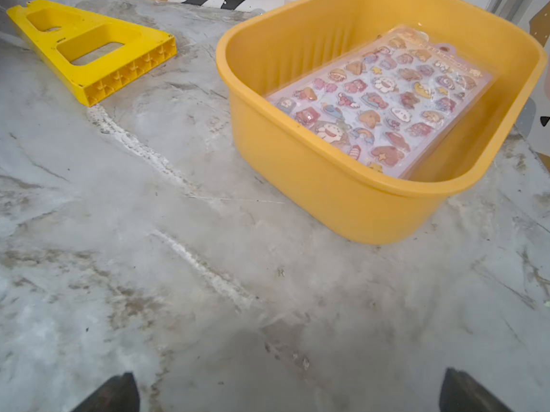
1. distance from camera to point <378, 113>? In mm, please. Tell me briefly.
The depth of point <378, 113> is 216 mm.
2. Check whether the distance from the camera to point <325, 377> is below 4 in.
no
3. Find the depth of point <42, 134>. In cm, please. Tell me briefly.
The distance between the lens and point <42, 134> is 22.3 cm.
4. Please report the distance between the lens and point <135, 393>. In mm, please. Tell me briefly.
The camera sees point <135, 393> at a depth of 99 mm.
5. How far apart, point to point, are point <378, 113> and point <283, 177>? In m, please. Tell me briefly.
Measured in 3D, the distance from point <378, 113> to point <283, 177> is 0.081 m.
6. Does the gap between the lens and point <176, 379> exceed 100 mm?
yes
